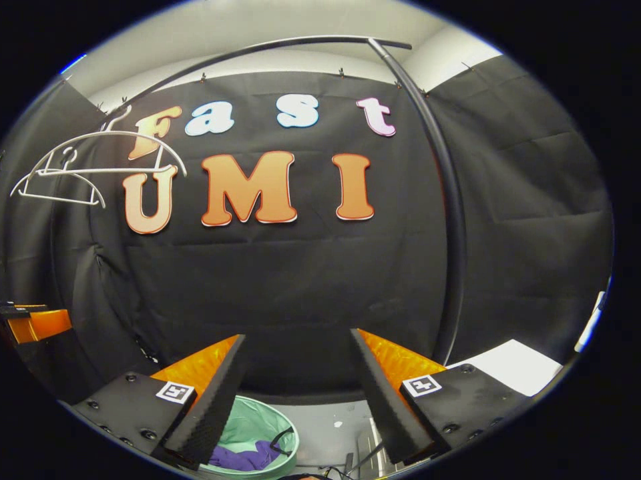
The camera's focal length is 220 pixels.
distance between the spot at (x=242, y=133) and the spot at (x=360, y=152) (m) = 0.54
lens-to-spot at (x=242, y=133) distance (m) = 0.79
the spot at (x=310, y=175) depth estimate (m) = 0.85
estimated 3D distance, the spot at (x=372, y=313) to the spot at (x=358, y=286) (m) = 0.17
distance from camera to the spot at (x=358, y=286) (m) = 0.88
